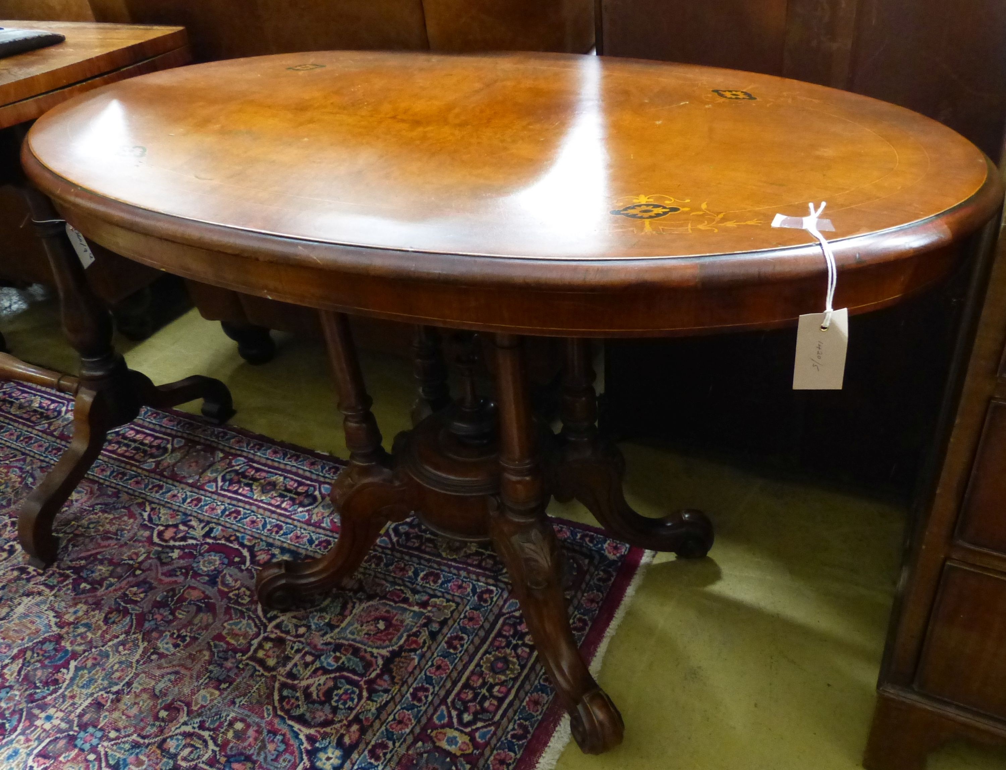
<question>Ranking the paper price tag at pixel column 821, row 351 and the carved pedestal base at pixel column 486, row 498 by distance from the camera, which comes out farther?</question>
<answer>The carved pedestal base</answer>
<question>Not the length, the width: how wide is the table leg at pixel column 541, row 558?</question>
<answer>Approx. 6.9 cm</answer>
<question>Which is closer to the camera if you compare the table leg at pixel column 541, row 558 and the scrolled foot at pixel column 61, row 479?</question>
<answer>The table leg</answer>
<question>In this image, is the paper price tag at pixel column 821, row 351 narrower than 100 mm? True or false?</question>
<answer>True</answer>
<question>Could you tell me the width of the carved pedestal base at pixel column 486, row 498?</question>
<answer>Approx. 61.9 cm</answer>
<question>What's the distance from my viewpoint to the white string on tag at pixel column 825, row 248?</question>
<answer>Approx. 105.8 cm</answer>
